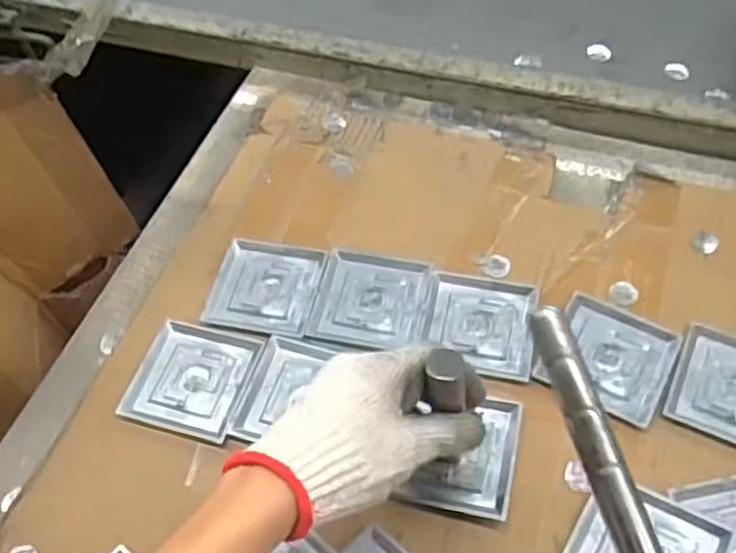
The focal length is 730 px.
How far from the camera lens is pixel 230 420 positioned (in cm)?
55.3

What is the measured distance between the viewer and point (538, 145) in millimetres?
705

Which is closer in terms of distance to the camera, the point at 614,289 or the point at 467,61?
the point at 614,289

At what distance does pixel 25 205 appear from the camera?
2.149ft

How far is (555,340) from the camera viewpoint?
35.6 cm

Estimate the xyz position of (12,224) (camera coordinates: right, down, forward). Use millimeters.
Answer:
(-320, -47, 656)

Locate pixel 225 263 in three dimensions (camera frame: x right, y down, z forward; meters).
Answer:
(-0.125, -0.011, 0.640)

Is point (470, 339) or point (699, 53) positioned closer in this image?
point (470, 339)

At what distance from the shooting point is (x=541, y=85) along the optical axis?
2.355 feet

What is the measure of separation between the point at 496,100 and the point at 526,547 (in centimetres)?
43.3

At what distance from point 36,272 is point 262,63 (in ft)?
1.046

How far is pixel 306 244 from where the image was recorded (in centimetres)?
65.3

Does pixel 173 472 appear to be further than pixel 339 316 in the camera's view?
No

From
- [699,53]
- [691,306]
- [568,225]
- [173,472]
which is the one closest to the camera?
[173,472]

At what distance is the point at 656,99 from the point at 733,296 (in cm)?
21.3

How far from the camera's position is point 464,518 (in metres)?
0.502

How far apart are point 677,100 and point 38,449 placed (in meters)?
0.637

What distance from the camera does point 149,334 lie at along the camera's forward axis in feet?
1.981

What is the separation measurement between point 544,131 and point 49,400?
0.496m

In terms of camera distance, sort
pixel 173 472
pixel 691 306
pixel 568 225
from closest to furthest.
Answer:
pixel 173 472 → pixel 691 306 → pixel 568 225

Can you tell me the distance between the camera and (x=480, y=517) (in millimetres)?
498

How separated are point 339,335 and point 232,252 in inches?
5.13

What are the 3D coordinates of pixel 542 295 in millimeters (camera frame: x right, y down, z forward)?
(146, 16, 611)
